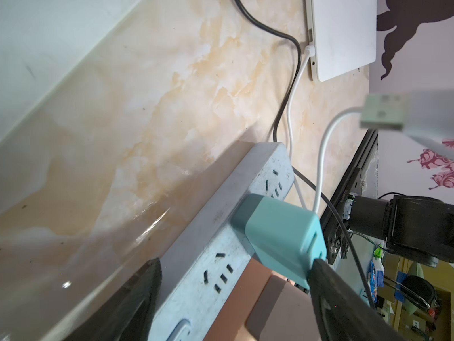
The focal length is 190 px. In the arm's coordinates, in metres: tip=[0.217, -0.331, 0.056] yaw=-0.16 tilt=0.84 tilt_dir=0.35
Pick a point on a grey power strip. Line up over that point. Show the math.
Grey power strip: at (216, 236)
Going straight down, the gripper lands at: (207, 257)
Error right in the picture ≈ 0.008 m
Error up in the picture ≈ 0.009 m
Picture right, in the arm's axes = (cos(yaw), sin(yaw)) = (cos(-0.16), sin(-0.16)) = (0.987, -0.159)
Picture up, in the arm's axes = (-sin(yaw), cos(yaw)) = (0.159, 0.987)
Move = error right · picture right + error up · picture up = 0.008 · (0.987, -0.159) + 0.009 · (0.159, 0.987) = (0.009, 0.008) m
Target = tip + move = (0.217, -0.331) + (0.009, 0.008) = (0.226, -0.323) m
Length of the move = √(0.009² + 0.008²) = 0.012 m
Already lined up (within 0.02 m)? 0.012 < 0.02, so yes
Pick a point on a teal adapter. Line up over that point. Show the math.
Teal adapter: at (279, 236)
Going straight down, the gripper lands at: (207, 257)
Error right in the picture ≈ 0.024 m
Error up in the picture ≈ 0.014 m
Picture right, in the arm's axes = (cos(yaw), sin(yaw)) = (cos(-0.16), sin(-0.16)) = (0.987, -0.159)
Picture up, in the arm's axes = (-sin(yaw), cos(yaw)) = (0.159, 0.987)
Move = error right · picture right + error up · picture up = 0.024 · (0.987, -0.159) + 0.014 · (0.159, 0.987) = (0.026, 0.010) m
Target = tip + move = (0.217, -0.331) + (0.026, 0.010) = (0.243, -0.321) m
Length of the move = √(0.026² + 0.010²) = 0.028 m
Already lined up (within 0.02 m)? 0.028 ≥ 0.02, so no
